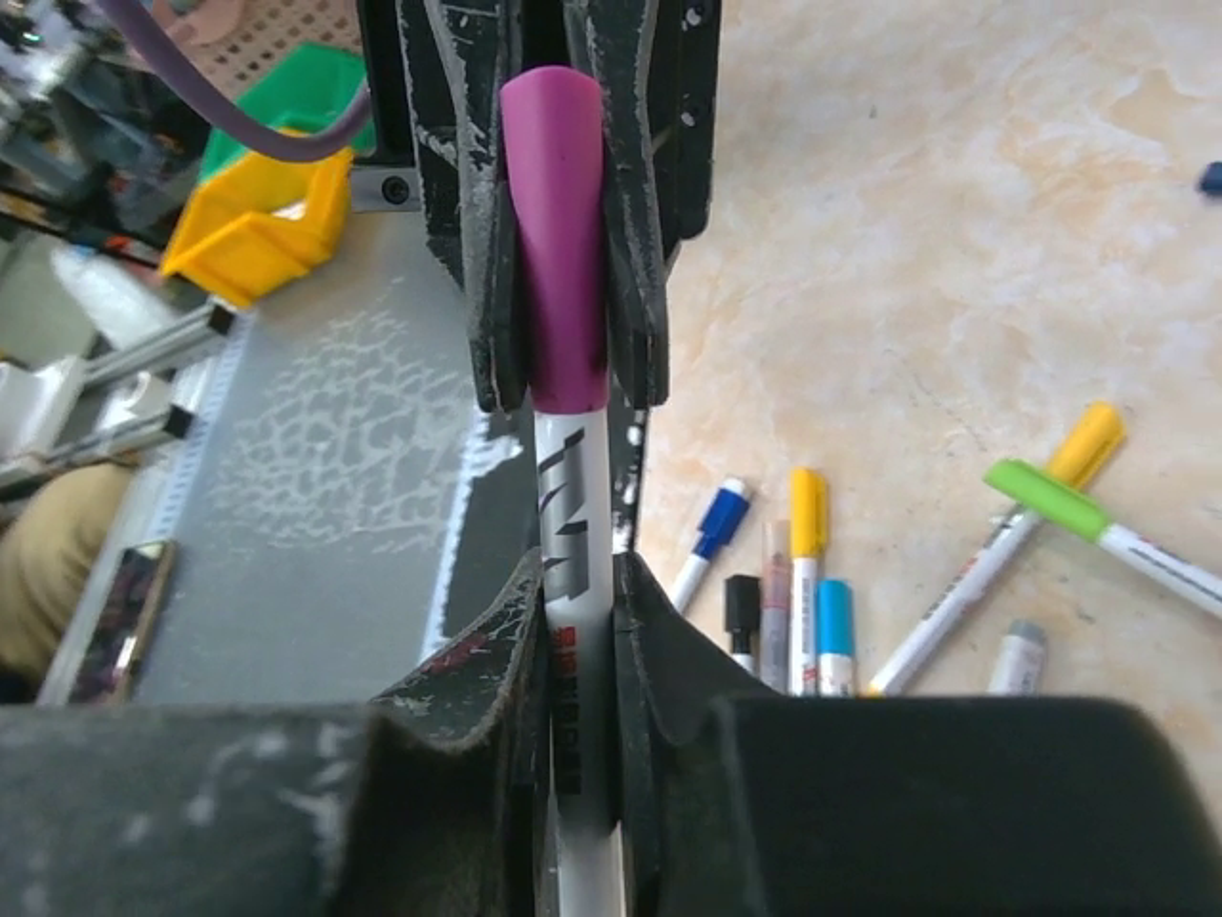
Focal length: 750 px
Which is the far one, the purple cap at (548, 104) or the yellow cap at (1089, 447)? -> the yellow cap
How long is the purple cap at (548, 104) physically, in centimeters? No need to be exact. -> 4 cm
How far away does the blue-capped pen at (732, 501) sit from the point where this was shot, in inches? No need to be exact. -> 13 in
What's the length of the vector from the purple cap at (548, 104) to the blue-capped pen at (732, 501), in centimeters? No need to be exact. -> 26 cm
